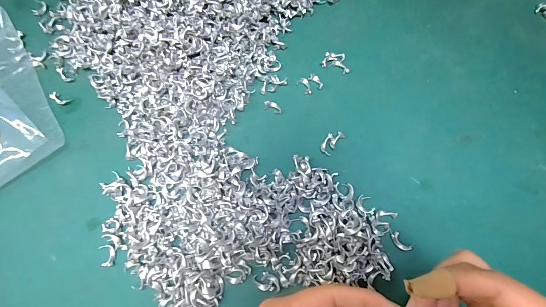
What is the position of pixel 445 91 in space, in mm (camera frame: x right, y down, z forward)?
(182, -65, 326)

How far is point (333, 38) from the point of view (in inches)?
13.73

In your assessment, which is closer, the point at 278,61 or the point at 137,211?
the point at 137,211

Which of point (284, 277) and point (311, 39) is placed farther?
point (311, 39)

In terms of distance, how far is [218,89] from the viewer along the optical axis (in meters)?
0.317

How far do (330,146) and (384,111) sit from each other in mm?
70

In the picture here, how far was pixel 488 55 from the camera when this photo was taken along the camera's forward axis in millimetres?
339

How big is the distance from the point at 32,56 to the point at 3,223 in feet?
0.600

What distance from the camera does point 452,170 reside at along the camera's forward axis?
11.69 inches

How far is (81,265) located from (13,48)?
25.7 centimetres

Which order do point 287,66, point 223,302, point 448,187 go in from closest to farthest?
point 223,302 → point 448,187 → point 287,66

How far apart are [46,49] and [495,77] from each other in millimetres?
495

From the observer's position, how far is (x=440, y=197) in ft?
0.955

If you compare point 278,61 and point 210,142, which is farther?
point 278,61

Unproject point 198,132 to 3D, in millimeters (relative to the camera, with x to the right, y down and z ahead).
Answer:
(-74, -21, 305)

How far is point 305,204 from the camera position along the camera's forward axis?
29.0cm

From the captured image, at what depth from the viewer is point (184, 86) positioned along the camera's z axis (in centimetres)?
32.2

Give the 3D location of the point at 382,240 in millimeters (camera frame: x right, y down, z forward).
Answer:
(98, 78, 278)

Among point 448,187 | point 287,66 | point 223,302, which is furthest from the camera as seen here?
point 287,66

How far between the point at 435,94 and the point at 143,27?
31.3 centimetres

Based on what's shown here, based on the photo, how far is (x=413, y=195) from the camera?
0.291m

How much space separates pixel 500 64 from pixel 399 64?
109 mm

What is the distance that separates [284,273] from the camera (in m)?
0.271
